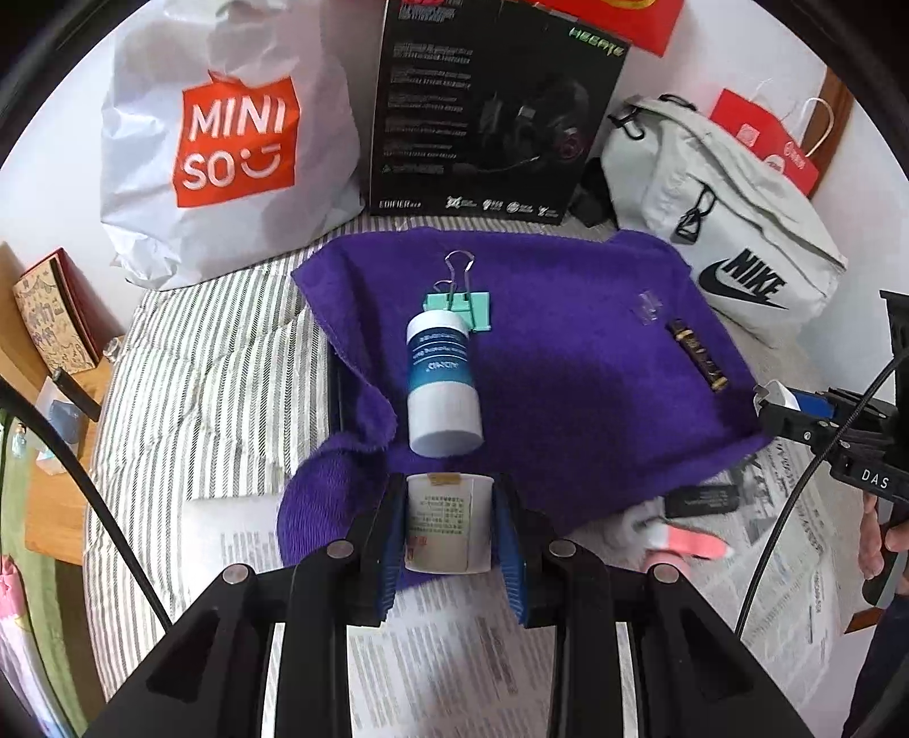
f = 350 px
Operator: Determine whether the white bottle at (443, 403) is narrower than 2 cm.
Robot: no
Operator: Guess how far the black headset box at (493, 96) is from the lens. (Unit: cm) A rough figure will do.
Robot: about 21 cm
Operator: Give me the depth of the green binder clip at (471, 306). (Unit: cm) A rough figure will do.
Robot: about 23 cm
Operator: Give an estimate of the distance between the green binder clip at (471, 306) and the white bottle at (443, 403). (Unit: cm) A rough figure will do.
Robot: about 9 cm
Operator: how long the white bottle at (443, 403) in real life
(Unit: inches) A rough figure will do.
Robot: about 3 in
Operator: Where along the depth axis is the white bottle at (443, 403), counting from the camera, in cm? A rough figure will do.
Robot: about 16 cm
